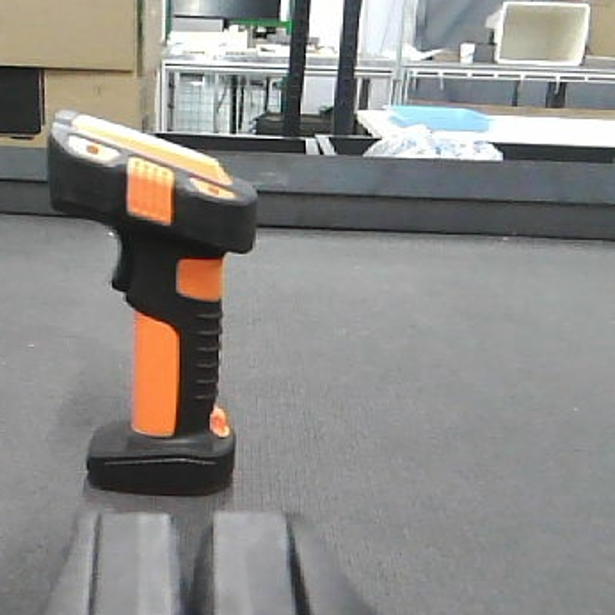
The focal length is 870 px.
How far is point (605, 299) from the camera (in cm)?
77.5
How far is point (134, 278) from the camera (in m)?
0.410
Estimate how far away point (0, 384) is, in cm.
56.8
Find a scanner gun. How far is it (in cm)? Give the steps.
Pixel: (164, 313)
Edge pixels: (151, 135), (151, 495)
Apparent size = 495 − 135 = 360 px
True size ≈ 17.7 cm
Depth = focal length × true size / apparent size = 870 × 17.7 / 360 = 42.8 cm
